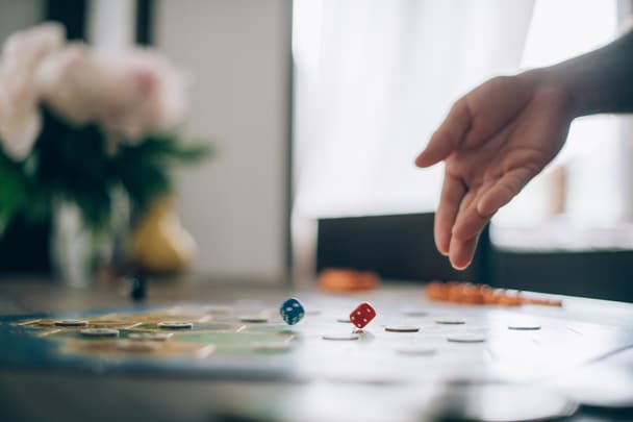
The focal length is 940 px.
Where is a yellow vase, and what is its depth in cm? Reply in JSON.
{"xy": [161, 240], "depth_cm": 195.6}
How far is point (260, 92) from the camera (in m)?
2.446
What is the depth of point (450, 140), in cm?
121.0
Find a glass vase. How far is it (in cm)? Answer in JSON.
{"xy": [84, 242], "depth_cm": 198.2}
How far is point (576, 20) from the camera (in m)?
1.790
